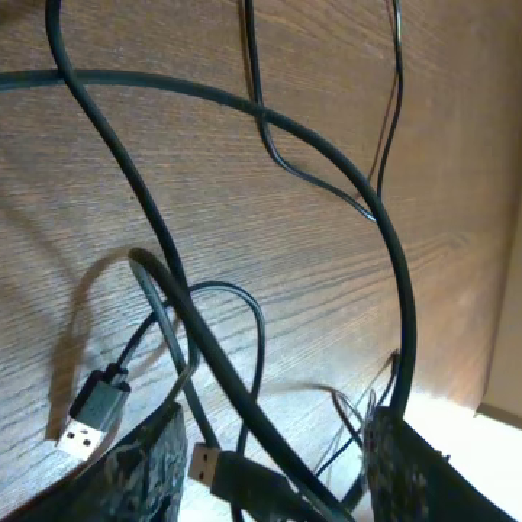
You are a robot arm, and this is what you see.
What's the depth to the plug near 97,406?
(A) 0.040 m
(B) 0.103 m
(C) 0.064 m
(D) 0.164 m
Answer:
D
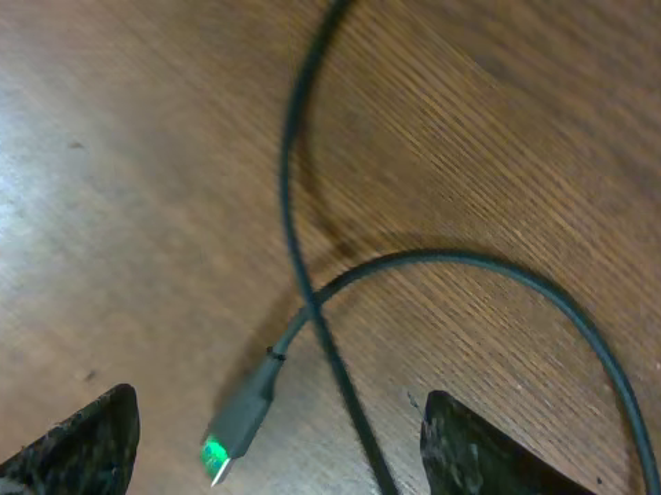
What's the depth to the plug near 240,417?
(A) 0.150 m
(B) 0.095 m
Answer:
A
